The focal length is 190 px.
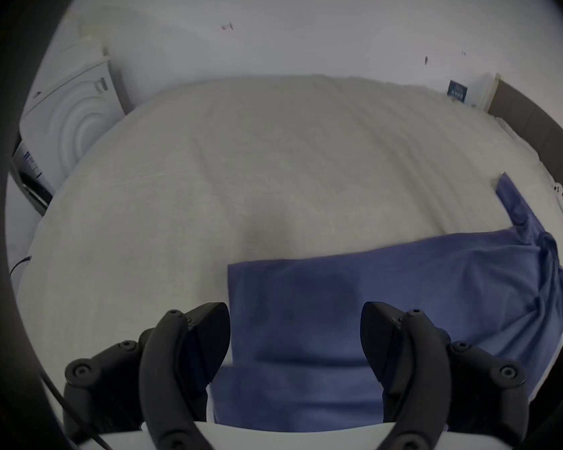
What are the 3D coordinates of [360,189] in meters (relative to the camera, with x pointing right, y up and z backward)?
(0.095, 0.043, -0.213)

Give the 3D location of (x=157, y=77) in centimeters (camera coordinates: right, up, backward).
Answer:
(-65.4, 73.6, -63.5)

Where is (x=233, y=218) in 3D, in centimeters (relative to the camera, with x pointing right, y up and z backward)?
(-5.1, 0.6, -19.7)

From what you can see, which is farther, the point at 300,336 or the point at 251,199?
the point at 251,199

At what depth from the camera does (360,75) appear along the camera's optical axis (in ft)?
2.20

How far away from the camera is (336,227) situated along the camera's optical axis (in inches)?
7.30

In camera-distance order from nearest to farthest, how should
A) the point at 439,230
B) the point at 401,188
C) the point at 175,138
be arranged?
the point at 439,230, the point at 401,188, the point at 175,138

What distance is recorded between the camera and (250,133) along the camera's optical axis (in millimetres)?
298

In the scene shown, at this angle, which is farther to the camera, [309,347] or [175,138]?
[175,138]

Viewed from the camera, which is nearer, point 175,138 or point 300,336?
point 300,336

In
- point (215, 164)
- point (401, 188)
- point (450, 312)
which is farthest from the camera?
point (215, 164)

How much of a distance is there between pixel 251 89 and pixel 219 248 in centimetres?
51.9

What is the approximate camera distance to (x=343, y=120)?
0.32 m

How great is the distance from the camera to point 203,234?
7.43 inches

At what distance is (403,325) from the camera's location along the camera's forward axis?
0.208ft

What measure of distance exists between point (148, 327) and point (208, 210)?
140mm

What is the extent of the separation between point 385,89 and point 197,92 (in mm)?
673

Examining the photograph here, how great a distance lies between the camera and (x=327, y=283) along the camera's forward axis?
0.501ft

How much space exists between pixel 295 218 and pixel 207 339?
140 mm

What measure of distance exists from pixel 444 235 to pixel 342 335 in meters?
0.16

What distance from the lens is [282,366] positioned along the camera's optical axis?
119 millimetres

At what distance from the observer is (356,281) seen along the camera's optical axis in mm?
151

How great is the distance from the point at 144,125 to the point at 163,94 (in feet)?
1.30
